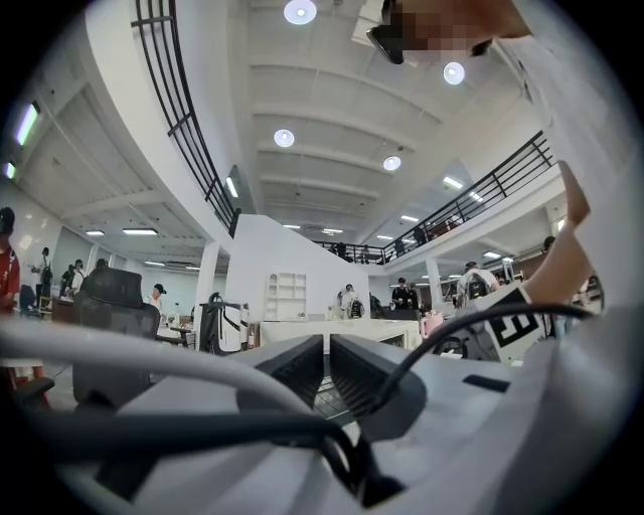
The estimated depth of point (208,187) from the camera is 102.0 in.
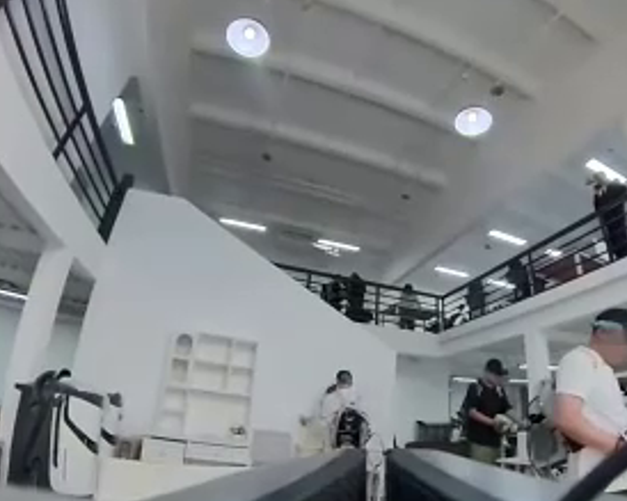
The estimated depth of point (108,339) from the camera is 146.3 in.
